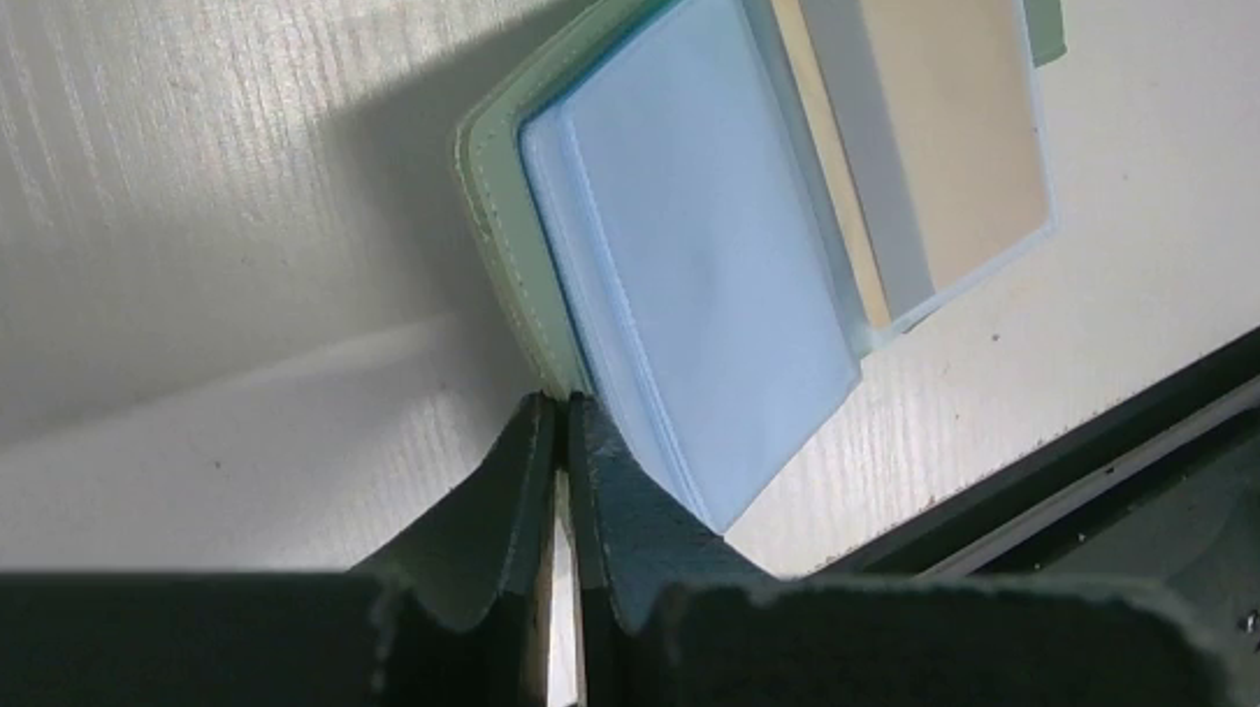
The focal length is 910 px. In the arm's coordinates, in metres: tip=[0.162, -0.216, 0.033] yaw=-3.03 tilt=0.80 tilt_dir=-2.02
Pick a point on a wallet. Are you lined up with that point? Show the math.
Wallet: pixel (776, 149)
Spot straight below the gripper: (499, 374)
Offset right in the image ≈ 0.052 m
Offset up in the image ≈ 0.041 m
Image right, in the arm's axes = (cos(yaw), sin(yaw)) = (cos(-3.03), sin(-3.03)) = (-0.994, -0.111)
Image up, in the arm's axes = (-sin(yaw), cos(yaw)) = (0.111, -0.994)
Move = offset right × image right + offset up × image up = 0.052 × (-0.994, -0.111) + 0.041 × (0.111, -0.994) = (-0.047, -0.047) m
New position = tip + move = (0.162, -0.216) + (-0.047, -0.047) = (0.115, -0.263) m
Length of the move = √((-0.047)² + (-0.047)²) = 0.066 m
Lined up (within 0.02 m)? 0.066 ≥ 0.02, so no
